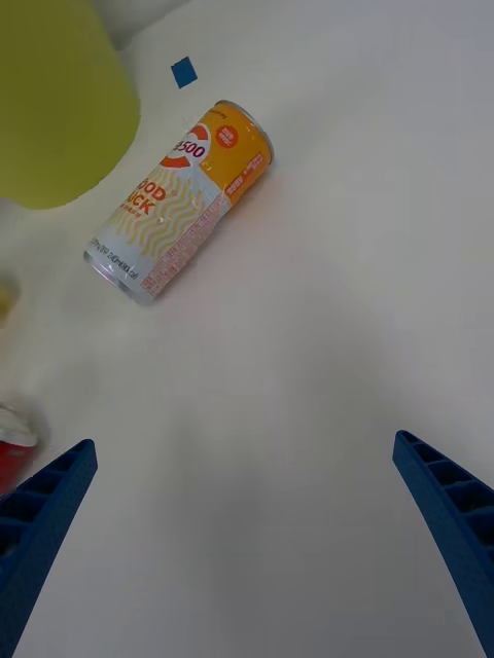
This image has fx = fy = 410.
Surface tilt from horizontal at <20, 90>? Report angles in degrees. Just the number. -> 81
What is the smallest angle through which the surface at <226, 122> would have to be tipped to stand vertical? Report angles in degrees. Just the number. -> 69
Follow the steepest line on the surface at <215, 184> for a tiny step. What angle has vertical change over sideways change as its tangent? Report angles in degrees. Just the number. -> 58
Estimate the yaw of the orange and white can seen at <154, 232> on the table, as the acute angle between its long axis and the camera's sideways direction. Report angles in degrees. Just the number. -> 46
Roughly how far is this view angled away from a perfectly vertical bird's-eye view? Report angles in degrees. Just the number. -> 29
